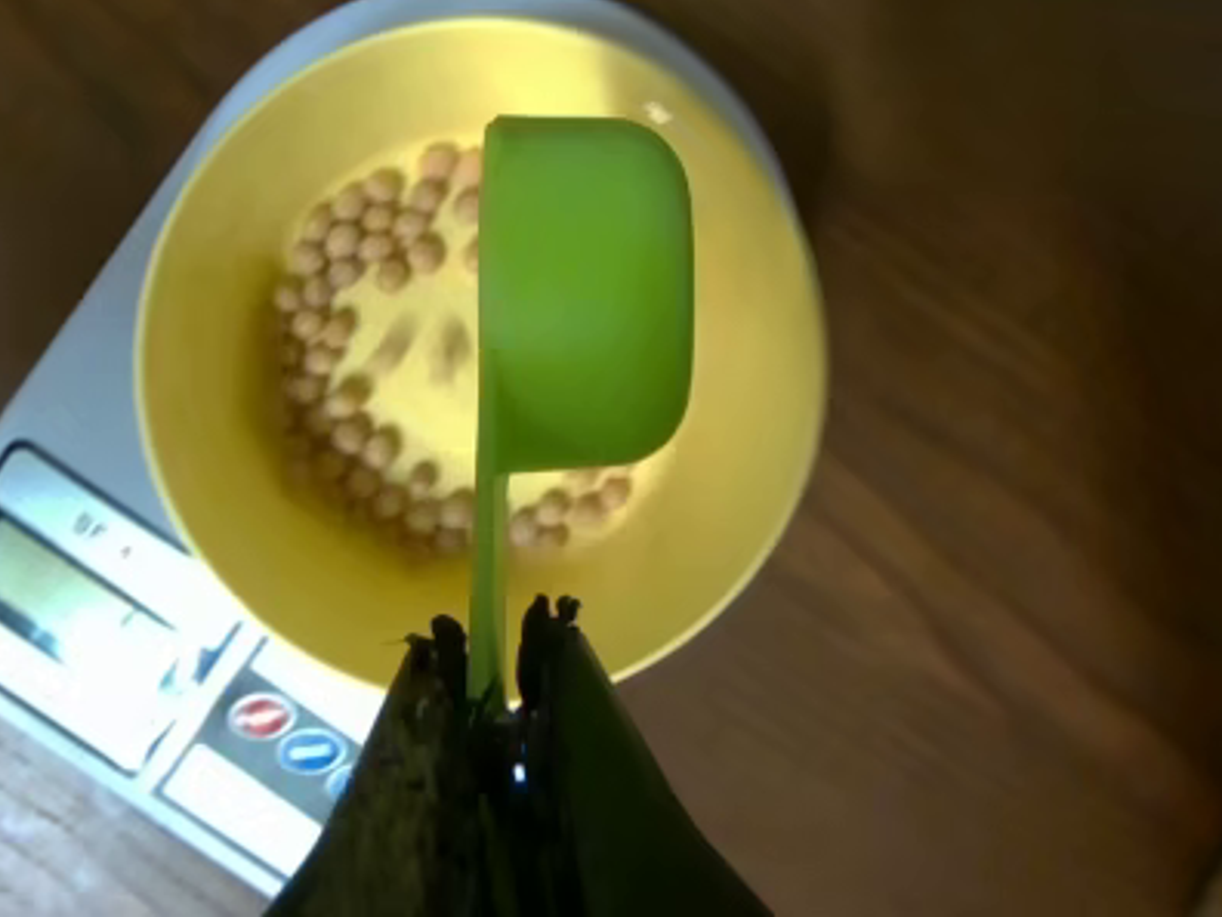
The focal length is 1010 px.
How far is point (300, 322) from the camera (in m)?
0.20
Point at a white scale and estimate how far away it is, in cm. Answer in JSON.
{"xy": [63, 612], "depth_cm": 23.2}
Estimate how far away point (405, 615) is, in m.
0.19
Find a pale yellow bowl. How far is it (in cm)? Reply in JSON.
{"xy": [411, 87], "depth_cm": 18.5}
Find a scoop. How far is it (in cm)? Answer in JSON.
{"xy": [584, 236], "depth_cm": 10.9}
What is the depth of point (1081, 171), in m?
0.26
